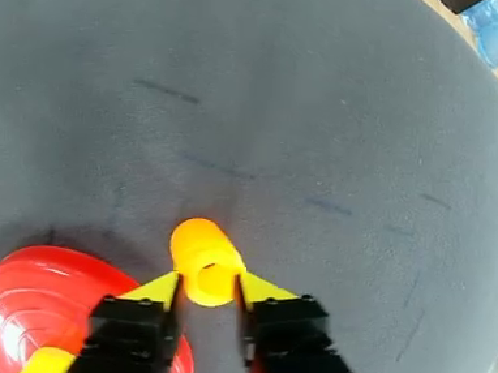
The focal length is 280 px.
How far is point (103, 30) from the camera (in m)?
0.15
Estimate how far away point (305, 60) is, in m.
0.16
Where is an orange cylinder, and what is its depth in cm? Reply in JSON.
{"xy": [207, 262], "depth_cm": 10.9}
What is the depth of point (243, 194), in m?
0.16
